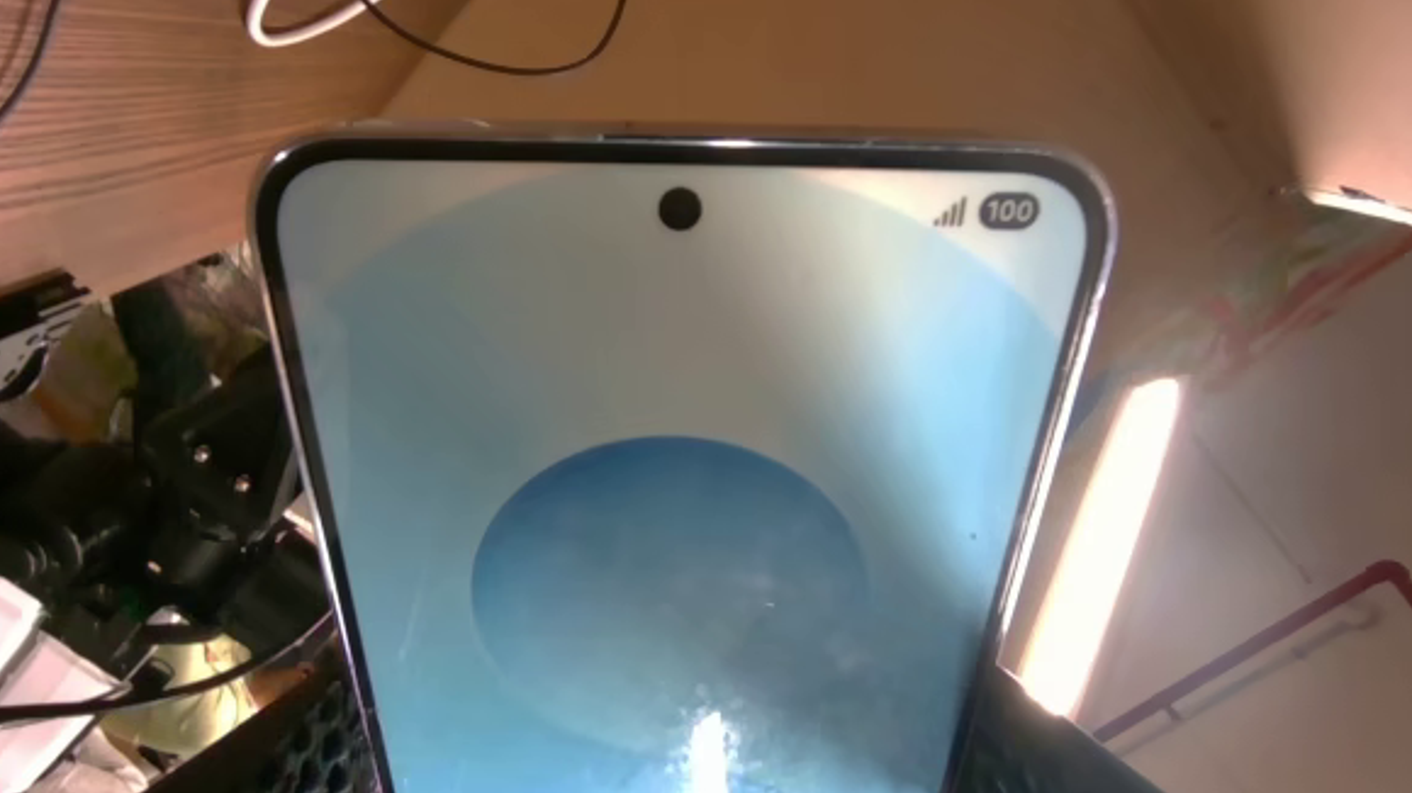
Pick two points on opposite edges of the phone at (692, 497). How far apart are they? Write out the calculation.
Real size ≈ 6.6 cm
Edge pixels: (313, 495), (1038, 500)
Size in the image = sqrt((1038 - 313)^2 + (500 - 495)^2) = 725 px
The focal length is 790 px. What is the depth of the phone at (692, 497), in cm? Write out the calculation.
Distance = focal length * real size / size in the image = 790 * 6.6 / 725 = 7.2 cm
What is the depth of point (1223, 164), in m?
0.817
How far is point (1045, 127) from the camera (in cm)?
80.0
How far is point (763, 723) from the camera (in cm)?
8.3
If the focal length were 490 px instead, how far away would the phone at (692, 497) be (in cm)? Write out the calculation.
Distance = focal length * real size / size in the image = 490 * 6.6 / 725 = 4.5 cm
